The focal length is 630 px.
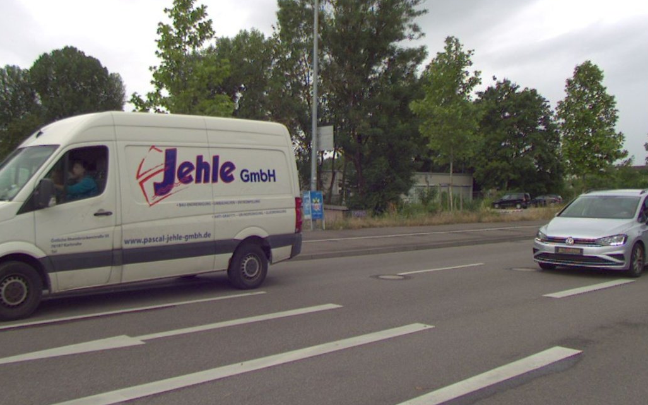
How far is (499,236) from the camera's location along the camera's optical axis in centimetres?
2036

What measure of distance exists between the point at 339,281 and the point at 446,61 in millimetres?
19256

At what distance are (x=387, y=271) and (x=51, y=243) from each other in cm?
637

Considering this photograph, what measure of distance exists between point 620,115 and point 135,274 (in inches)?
1335

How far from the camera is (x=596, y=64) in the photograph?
36165 millimetres

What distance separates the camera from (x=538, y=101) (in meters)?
80.8

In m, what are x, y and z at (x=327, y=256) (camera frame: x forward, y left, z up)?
(14.68, -0.04, -1.21)

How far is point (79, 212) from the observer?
303 inches

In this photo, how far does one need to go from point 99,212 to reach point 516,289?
622cm

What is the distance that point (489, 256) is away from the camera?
1518 centimetres

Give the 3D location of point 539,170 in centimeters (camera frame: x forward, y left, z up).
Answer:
(8165, -2687, 386)

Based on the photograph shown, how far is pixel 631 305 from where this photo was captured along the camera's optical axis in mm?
8547

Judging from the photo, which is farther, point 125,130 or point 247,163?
point 247,163

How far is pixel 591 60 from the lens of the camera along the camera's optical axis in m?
36.5

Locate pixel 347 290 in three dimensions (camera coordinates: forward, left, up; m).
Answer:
(9.53, -0.34, -1.27)

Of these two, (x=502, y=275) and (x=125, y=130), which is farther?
(x=502, y=275)

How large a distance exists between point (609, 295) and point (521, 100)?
74158 millimetres

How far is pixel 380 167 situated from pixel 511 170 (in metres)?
41.2

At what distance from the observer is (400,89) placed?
4109 cm

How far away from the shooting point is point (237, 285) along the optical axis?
32.6 feet

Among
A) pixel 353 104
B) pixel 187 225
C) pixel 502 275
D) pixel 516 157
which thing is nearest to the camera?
pixel 187 225

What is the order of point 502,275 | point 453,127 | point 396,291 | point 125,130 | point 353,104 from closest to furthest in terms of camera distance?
point 125,130 → point 396,291 → point 502,275 → point 453,127 → point 353,104
